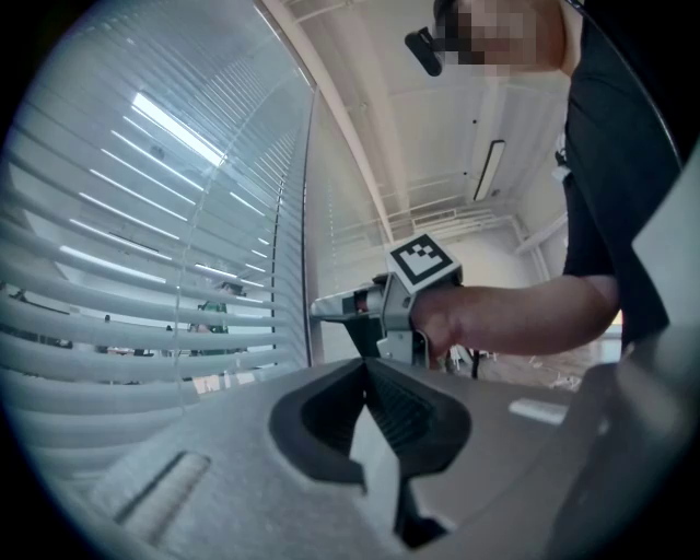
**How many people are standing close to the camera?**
One

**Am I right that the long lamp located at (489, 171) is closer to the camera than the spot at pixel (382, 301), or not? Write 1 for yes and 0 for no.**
0

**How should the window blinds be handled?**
Gently, so the slats don't bend

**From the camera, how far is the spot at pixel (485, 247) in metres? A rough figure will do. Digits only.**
3.0

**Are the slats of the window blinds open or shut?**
Open

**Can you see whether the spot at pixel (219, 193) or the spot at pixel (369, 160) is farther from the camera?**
spot at pixel (369, 160)

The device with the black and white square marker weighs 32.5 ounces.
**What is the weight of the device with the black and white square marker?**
32.5 ounces

